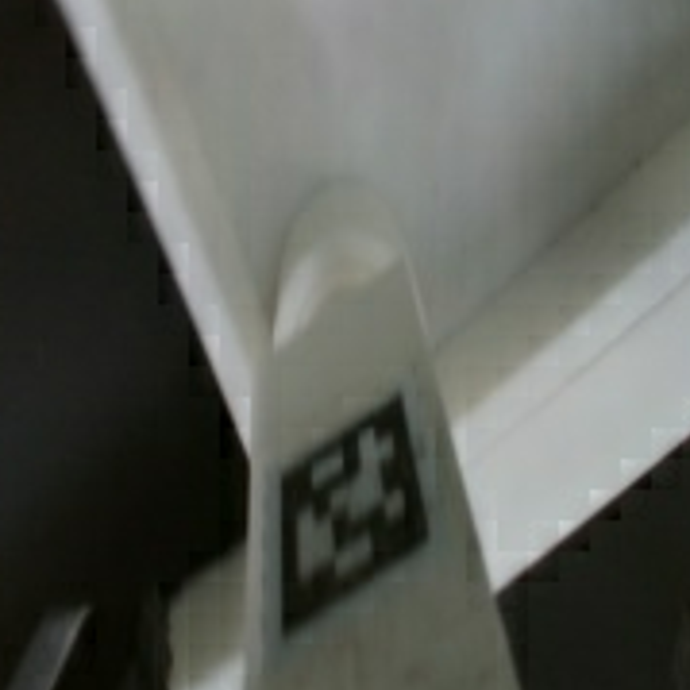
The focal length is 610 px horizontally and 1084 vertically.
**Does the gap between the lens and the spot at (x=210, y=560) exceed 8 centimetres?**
Yep

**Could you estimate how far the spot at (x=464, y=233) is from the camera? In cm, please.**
About 15.1 centimetres

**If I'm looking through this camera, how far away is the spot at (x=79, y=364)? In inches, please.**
About 6.1 inches

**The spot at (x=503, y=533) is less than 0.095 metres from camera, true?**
Nope

